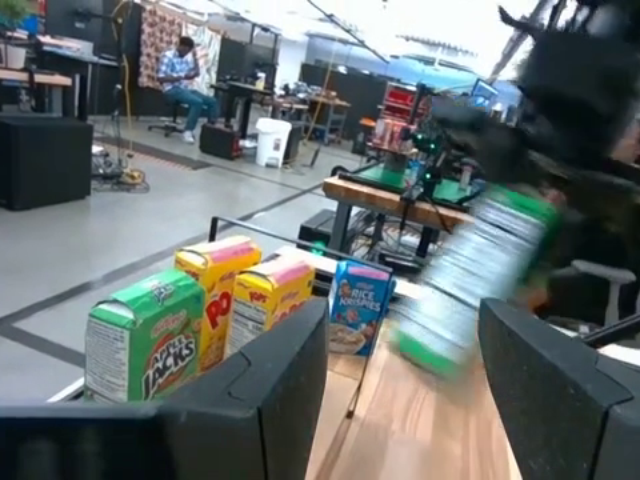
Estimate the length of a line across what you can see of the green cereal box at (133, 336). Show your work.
Physical size ≈ 7.9 cm
Endpoints: (86, 336), (198, 336)
Apparent size = 198 - 86 = 112 px
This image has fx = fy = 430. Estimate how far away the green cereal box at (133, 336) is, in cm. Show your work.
Distance from the camera = focal length * physical size / apparent size = 430 * 7.9 / 112 = 30.3 cm
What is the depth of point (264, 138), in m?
5.423
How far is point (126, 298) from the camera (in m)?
0.289
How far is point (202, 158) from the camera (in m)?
5.287
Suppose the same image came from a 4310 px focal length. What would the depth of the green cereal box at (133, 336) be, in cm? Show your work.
Distance from the camera = focal length * physical size / apparent size = 4310 * 7.9 / 112 = 304.0 cm
